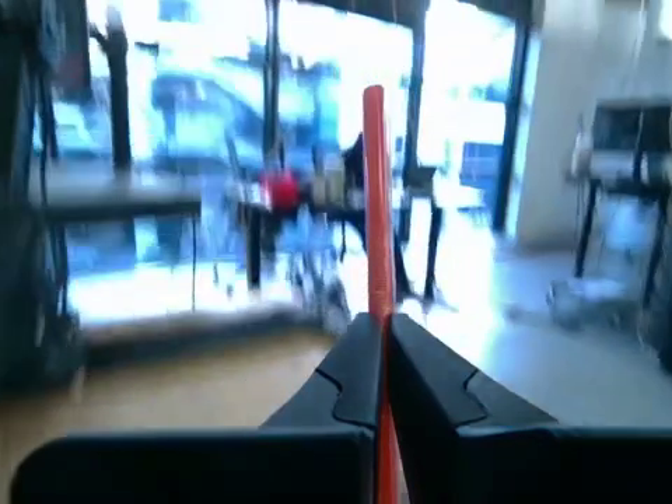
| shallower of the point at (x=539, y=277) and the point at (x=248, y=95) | the point at (x=248, y=95) |
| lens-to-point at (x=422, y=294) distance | 3.3 metres |
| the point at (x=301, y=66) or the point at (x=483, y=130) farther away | the point at (x=483, y=130) |
